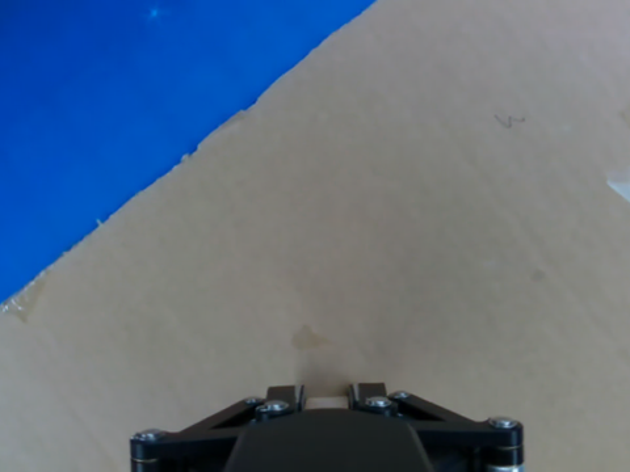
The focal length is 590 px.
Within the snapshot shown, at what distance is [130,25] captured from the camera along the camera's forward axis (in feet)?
0.947

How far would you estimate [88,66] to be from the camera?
291mm

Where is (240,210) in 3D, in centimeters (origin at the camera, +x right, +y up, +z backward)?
(-3.5, 1.2, -28.0)

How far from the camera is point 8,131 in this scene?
0.295 m

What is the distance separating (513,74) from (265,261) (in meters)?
0.141

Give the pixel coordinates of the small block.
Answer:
(326, 401)

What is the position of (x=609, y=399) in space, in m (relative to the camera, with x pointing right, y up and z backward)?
(0.132, -0.073, -0.263)

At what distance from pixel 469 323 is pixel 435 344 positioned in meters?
0.018

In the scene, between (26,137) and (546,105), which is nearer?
(546,105)

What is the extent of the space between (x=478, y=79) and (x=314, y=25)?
8.0 cm

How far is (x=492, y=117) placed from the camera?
0.267m

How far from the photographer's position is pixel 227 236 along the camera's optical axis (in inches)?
11.06

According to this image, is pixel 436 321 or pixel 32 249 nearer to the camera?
pixel 436 321

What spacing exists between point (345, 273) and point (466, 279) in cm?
5.5

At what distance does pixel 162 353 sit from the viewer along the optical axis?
0.285m

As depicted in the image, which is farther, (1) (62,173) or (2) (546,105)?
(1) (62,173)

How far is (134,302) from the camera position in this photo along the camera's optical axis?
0.939 ft

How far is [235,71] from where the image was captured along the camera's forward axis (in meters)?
0.282
